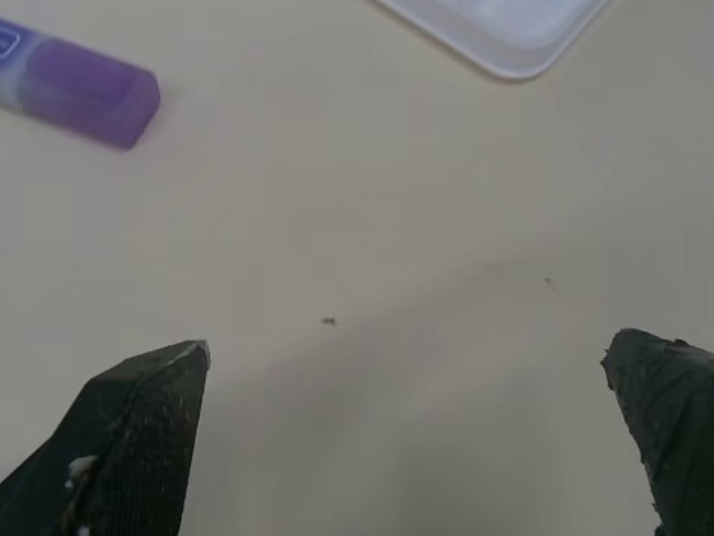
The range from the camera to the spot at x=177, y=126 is 7.7 inches.
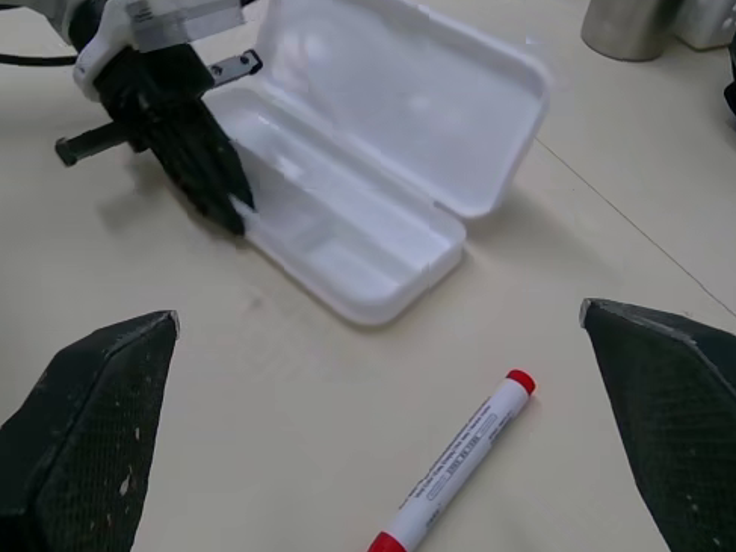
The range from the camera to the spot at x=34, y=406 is 2.6 inches.
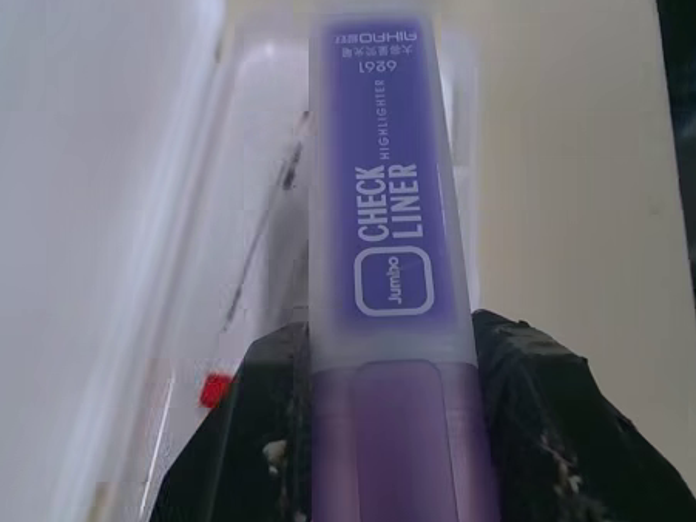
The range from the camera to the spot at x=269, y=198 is 7.4 inches.
